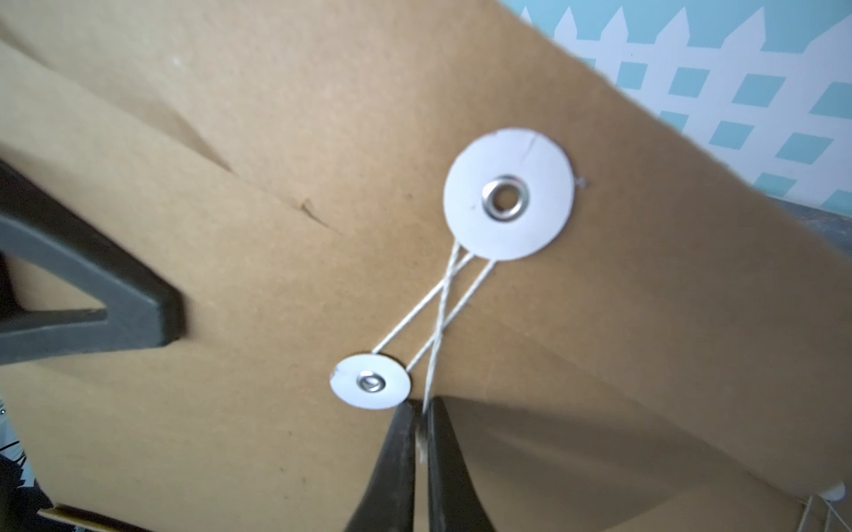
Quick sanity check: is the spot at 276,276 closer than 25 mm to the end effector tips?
No.
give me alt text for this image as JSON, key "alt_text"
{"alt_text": "Close-up of a brown paper envelope with two white discs joined by white string, and dark gripper parts at the left and bottom edges"}
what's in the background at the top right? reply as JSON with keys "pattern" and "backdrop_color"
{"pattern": "white picket fence", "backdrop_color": "light blue"}
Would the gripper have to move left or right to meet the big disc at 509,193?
Right.
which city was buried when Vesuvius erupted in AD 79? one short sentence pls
Pompeii was buried by the eruption, along with nearby Herculaneum.
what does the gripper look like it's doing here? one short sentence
It seems to be working on the string closure of a brown envelope, with the dark fingertips right at the loose string.
